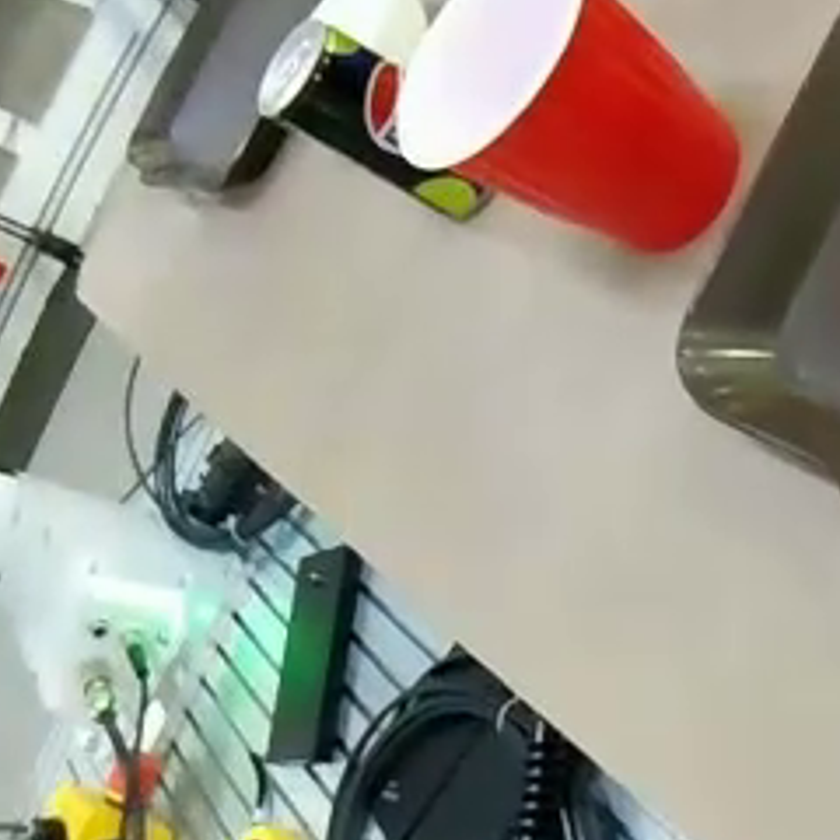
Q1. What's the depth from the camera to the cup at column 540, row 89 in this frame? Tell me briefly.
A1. Maybe 15.7 inches.

